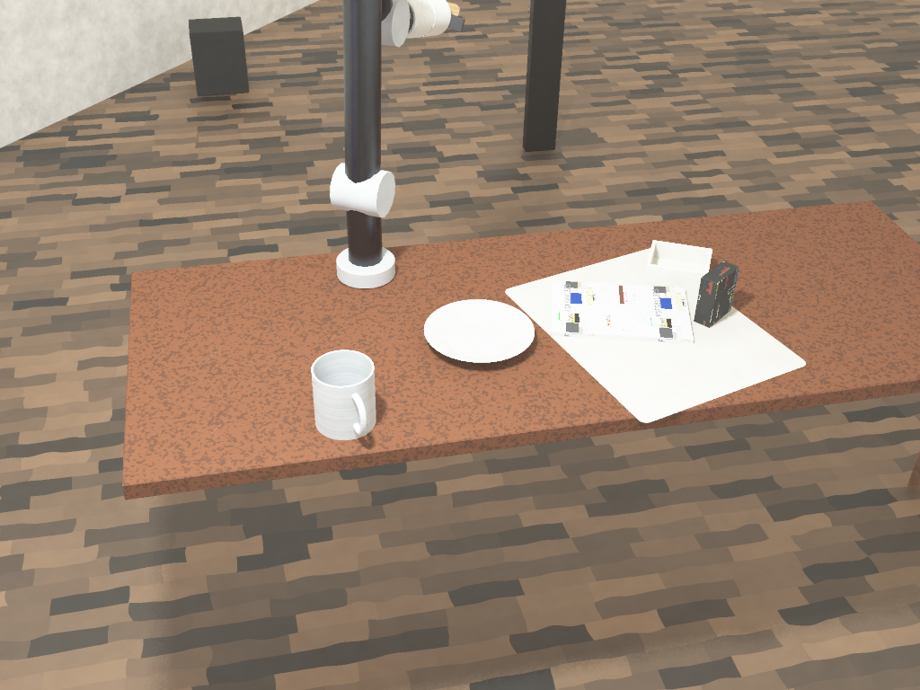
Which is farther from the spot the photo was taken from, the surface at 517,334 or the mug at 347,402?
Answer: the surface at 517,334
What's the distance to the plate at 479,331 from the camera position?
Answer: 5.9 ft
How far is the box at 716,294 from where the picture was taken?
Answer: 5.8 ft
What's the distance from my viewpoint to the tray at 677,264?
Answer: 6.5 ft
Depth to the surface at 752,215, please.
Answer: 7.0 ft
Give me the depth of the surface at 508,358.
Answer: 5.6 ft
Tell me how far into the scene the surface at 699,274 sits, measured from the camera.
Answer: 6.2 ft
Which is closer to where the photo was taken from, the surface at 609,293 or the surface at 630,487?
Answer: the surface at 609,293
